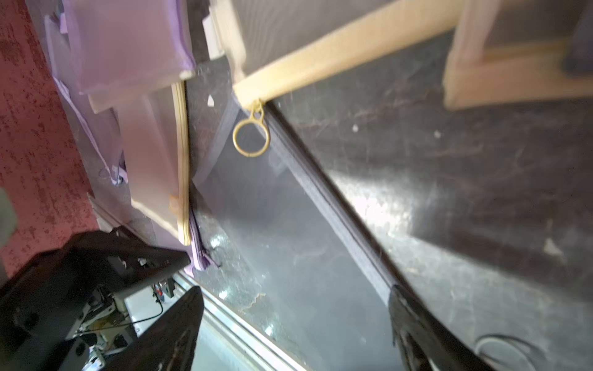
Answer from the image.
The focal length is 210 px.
gripper translation to the zip at (337, 209) (meters) = right 0.028, up 0.011 and forward 0.053
